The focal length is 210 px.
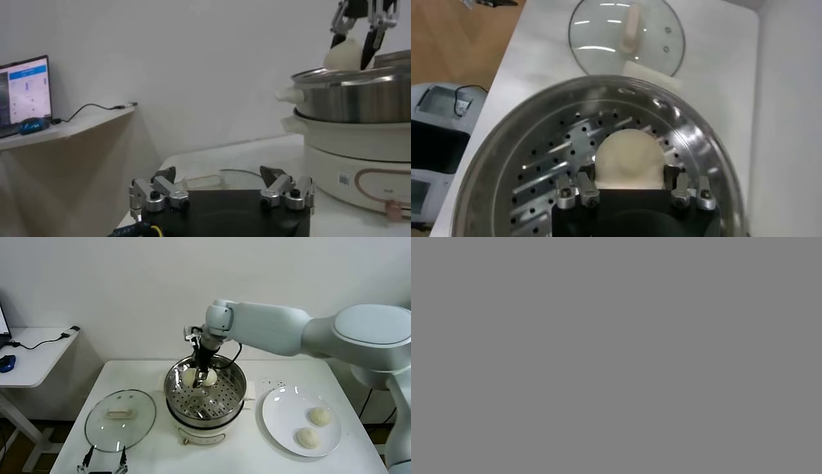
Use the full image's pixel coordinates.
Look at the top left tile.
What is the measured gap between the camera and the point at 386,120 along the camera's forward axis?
0.27 m

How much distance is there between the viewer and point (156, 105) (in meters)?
0.77

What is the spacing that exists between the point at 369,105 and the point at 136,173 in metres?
0.79

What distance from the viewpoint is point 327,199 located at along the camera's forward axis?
377 millimetres

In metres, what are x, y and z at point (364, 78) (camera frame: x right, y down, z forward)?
(0.208, -0.056, 0.276)

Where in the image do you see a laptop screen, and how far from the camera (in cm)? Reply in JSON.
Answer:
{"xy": [24, 83], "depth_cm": 76.0}

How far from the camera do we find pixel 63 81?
31.10 inches

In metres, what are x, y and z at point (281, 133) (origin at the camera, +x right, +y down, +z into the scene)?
(0.262, 0.044, 0.746)

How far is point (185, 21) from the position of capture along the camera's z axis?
69.3 centimetres

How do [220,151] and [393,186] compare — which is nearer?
[393,186]

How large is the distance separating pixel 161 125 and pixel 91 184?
415 mm

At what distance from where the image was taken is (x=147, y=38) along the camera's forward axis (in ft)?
2.36

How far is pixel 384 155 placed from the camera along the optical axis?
0.939ft

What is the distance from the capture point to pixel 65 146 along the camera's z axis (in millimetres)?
853

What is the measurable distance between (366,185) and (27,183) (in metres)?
1.21

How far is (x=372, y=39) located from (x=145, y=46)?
2.082 feet

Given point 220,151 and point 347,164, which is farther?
point 220,151

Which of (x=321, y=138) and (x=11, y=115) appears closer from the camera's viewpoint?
(x=321, y=138)
